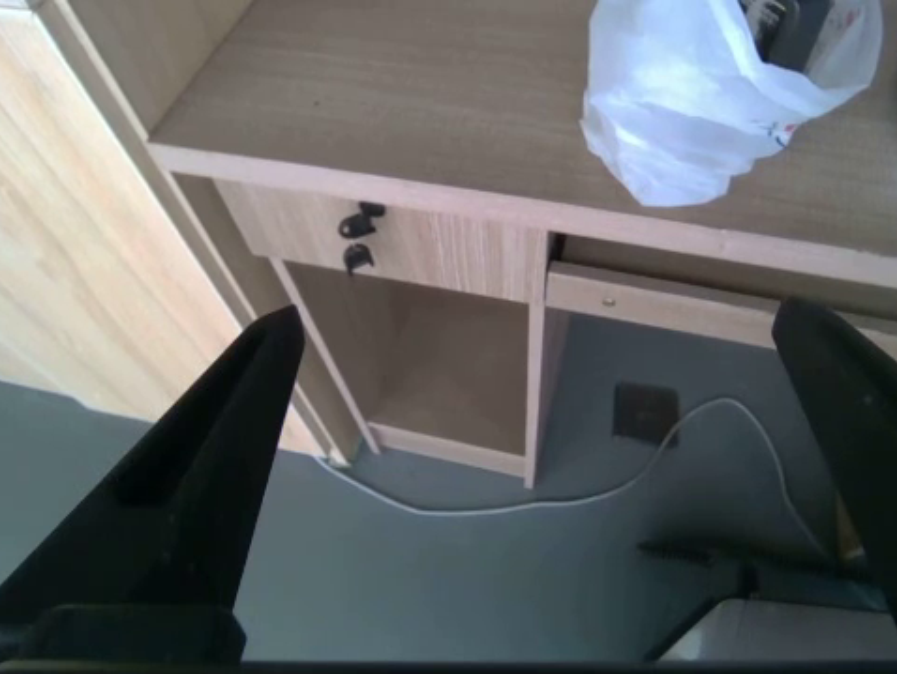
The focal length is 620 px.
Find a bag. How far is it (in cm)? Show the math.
Position in the image: (693, 109)
Edges: (584, 103), (843, 103)
Span in pixels = 843 - 584 = 259 px
True span ~ 16.2 cm
Depth = focal length * true span / span in pixels = 620 * 16.2 / 259 = 38.8 cm
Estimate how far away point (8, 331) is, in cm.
90.0
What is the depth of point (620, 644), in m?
0.950
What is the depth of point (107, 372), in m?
0.956
